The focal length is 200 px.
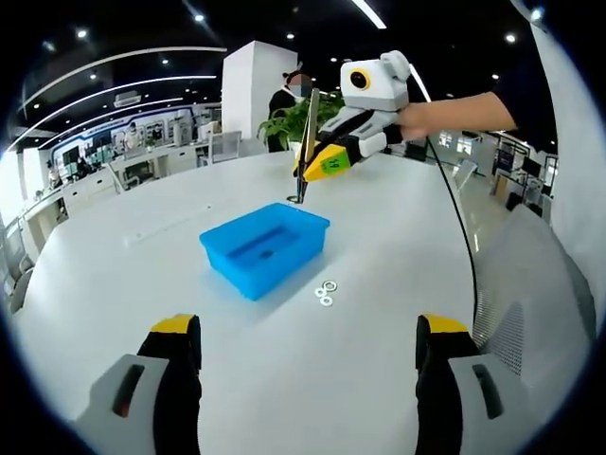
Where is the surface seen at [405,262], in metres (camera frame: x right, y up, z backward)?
(0.167, -0.056, -0.307)

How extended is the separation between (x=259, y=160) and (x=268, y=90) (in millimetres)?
2515

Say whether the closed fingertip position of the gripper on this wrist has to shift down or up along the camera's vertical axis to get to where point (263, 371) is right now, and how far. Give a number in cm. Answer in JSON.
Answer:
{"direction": "down", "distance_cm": 7.6}

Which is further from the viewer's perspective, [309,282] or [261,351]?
[309,282]

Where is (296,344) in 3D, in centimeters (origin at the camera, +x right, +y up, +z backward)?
(-1.0, -11.9, -18.1)

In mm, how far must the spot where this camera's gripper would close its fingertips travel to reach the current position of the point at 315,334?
95

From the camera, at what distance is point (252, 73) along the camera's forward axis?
2.33 m

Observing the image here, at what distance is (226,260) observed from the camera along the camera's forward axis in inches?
8.60

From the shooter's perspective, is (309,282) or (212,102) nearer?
(309,282)

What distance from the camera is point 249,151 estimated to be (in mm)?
2924

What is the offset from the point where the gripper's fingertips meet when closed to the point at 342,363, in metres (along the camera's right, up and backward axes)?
(0.031, -0.073, -0.046)

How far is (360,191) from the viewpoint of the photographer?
0.63 meters

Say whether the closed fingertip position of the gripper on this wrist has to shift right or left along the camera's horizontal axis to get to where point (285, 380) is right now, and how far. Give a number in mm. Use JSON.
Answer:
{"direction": "left", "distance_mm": 23}

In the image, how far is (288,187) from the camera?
0.62m

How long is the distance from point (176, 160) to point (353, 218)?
2539 millimetres

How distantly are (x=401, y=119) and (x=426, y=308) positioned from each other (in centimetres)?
24.8

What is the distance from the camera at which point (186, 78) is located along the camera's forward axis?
3282 millimetres

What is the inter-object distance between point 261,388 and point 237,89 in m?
3.69

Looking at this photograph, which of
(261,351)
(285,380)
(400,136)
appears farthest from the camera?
(400,136)

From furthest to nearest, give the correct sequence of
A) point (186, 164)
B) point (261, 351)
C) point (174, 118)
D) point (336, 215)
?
point (174, 118)
point (186, 164)
point (336, 215)
point (261, 351)

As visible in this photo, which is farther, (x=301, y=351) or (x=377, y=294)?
(x=377, y=294)

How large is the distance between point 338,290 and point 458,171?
133.1cm

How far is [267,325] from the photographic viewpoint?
200 millimetres

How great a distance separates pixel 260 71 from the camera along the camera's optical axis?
7.913 ft

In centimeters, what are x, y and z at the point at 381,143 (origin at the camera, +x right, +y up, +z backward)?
(7.9, 9.1, -19.0)

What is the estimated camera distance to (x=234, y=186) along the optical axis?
63.3cm

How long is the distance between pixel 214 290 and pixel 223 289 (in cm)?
1.3
